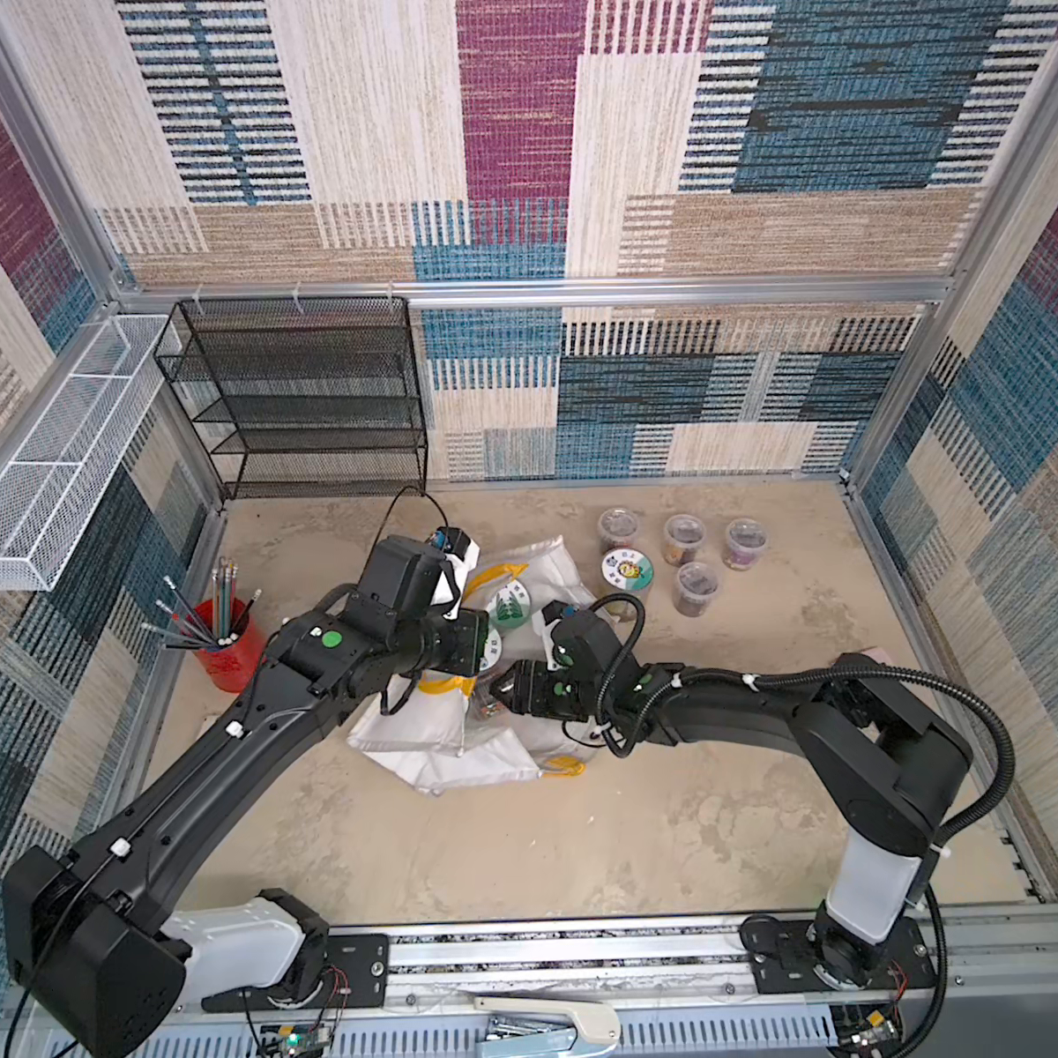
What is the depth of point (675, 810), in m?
0.863
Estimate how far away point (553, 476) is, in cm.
126.2
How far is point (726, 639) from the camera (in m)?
1.034
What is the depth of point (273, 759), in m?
0.471
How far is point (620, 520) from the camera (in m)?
1.104
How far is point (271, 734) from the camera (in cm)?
47.5
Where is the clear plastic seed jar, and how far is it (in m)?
(621, 524), 1.101 m
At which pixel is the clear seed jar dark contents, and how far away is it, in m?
(745, 538), 1.076 m
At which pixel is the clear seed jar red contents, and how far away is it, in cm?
(684, 530), 108.6 cm
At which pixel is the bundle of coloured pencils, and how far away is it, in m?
(224, 573), 0.909 m
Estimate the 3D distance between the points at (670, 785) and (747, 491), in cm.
58.2
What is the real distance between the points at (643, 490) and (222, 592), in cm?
73.4
